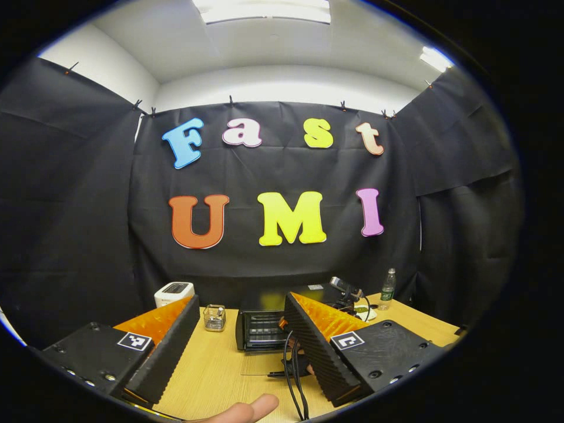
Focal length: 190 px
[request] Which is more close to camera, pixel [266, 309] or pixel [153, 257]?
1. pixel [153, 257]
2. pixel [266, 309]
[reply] 2. pixel [266, 309]
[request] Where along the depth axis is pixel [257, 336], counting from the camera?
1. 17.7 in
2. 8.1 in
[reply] 1. 17.7 in
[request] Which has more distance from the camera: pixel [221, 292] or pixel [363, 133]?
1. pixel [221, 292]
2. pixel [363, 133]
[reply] 2. pixel [363, 133]
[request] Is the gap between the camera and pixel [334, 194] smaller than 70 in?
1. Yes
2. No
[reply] 1. Yes
